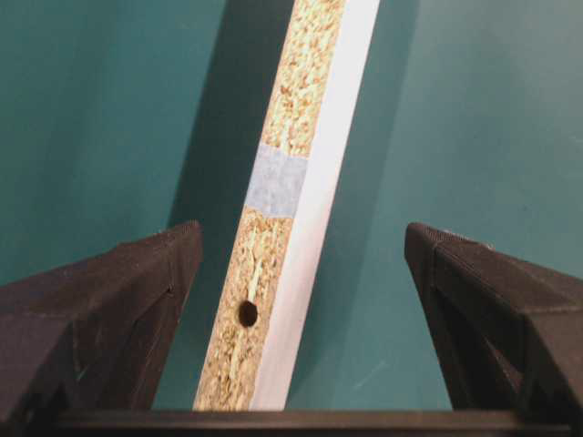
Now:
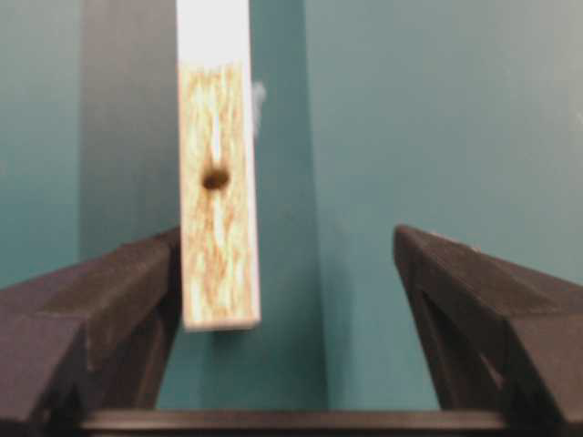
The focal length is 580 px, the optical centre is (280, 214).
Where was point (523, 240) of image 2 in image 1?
out of view
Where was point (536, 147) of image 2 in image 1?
out of view
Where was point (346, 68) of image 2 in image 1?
out of view
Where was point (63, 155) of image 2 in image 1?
out of view
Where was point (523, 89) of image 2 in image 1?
out of view
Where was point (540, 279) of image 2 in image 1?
on the gripper
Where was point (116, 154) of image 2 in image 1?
out of view
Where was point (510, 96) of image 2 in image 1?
out of view
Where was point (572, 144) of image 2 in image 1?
out of view
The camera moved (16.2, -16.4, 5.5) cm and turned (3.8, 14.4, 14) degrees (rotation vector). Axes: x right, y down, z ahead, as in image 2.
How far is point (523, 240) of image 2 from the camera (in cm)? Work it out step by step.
In image 1: out of view, so can't triangulate
Depth ≈ 18.8 cm
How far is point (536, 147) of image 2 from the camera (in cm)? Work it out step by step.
In image 1: out of view, so can't triangulate
Depth ≈ 19.5 cm
